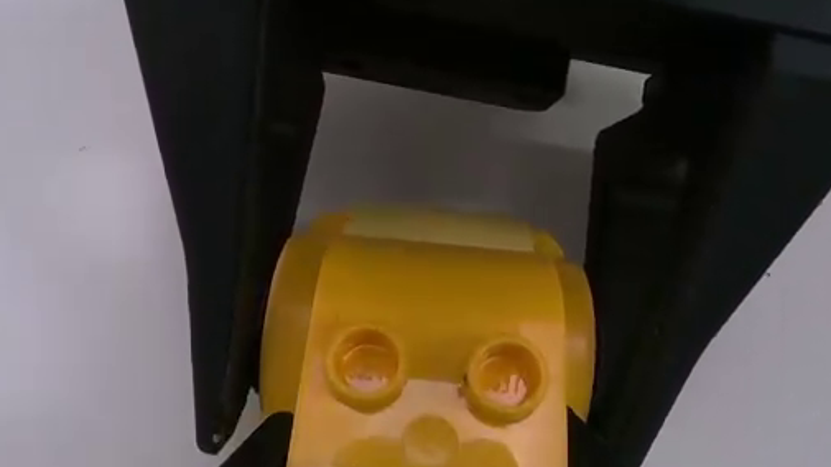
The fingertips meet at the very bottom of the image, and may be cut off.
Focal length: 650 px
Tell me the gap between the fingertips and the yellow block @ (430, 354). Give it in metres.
0.021 m
